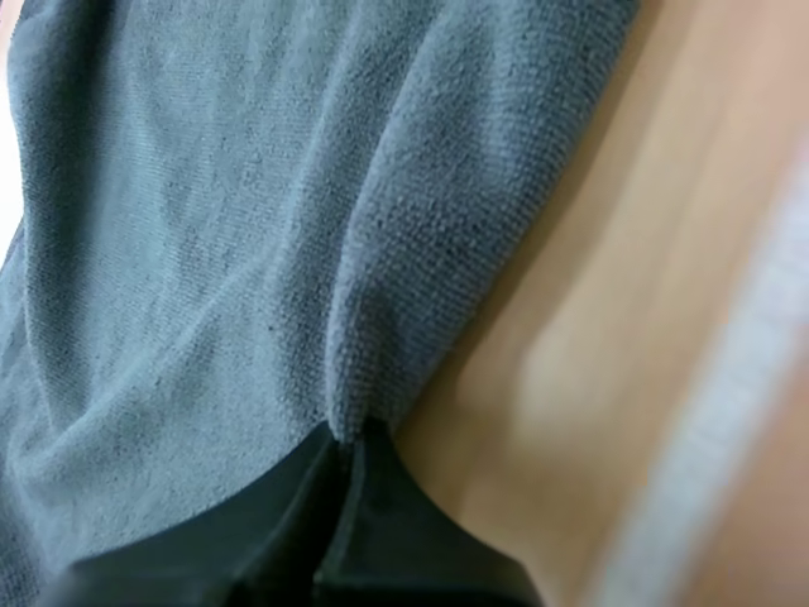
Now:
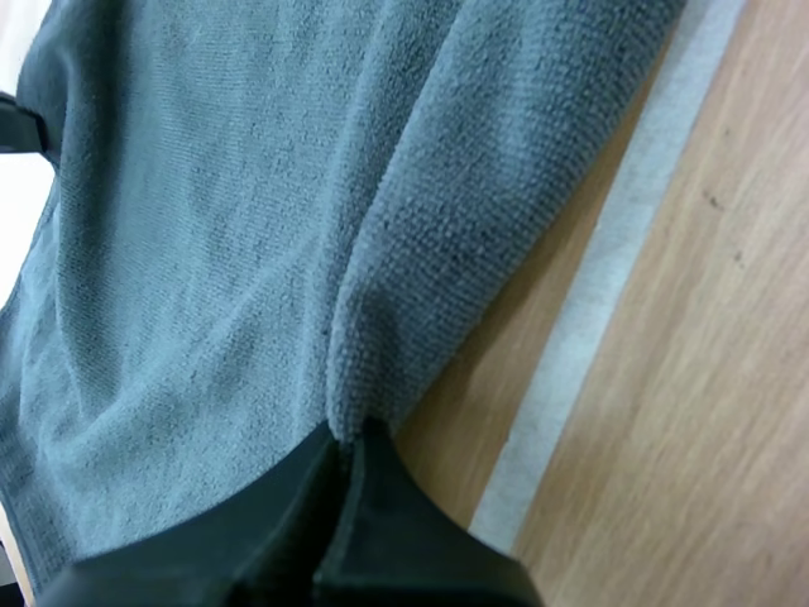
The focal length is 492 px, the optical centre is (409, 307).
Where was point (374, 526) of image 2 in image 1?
on the gripper
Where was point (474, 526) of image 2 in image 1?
out of view
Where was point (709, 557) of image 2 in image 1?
out of view
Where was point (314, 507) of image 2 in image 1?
on the gripper
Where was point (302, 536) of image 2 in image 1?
on the gripper
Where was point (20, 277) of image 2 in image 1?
out of view
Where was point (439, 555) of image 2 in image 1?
on the gripper
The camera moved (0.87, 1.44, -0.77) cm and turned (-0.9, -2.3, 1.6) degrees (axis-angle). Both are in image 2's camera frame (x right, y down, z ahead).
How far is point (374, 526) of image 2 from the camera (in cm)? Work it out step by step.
In image 1: it moves with the camera, so can't triangulate
Depth by eye ≈ 6.7 cm
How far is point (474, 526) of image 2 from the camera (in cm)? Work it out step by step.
In image 1: out of view, so can't triangulate
Depth by eye ≈ 12.5 cm
